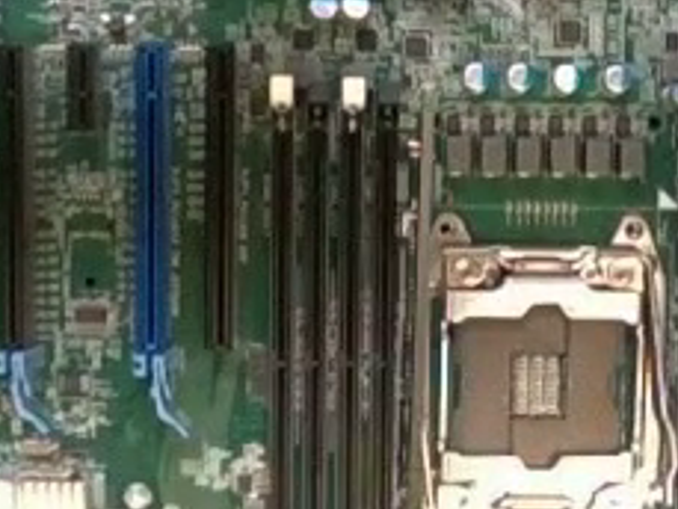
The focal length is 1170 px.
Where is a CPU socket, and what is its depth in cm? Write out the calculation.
Pixel: (552, 374)
Edge pixels: (441, 388), (665, 375)
Size in pixels = √((665 − 441)² + (388 − 375)²) = 224 px
True size ≈ 6.8 cm
Depth = focal length × true size / size in pixels = 1170 × 6.8 / 224 = 35.5 cm
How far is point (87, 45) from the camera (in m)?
0.339
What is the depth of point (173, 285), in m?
0.349
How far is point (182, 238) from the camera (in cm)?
34.9
